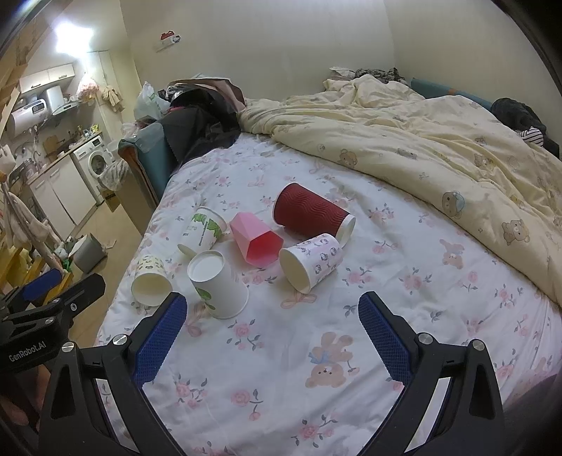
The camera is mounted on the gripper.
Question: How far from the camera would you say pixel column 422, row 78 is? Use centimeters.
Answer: About 89.7 centimeters.

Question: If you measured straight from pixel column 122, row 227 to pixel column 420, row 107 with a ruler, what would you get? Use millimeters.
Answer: About 2048 millimeters.

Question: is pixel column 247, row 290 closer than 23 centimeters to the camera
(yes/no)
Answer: No.

